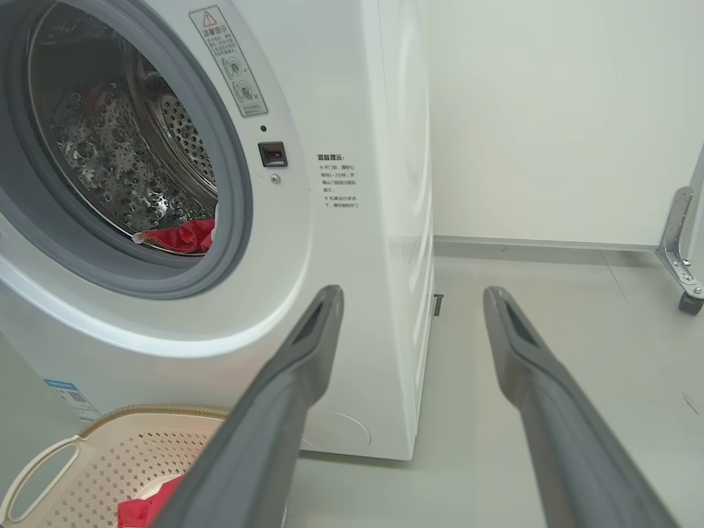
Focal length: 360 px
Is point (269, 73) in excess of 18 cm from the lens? Yes
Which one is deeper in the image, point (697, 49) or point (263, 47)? Point (697, 49)
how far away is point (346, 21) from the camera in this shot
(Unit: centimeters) 24.5 cm
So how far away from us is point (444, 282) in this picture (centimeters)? 91.6 cm
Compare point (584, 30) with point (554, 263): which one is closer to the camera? Point (584, 30)
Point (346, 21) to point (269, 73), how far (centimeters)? 7.3 cm
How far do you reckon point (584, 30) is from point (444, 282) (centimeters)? 58.4 cm
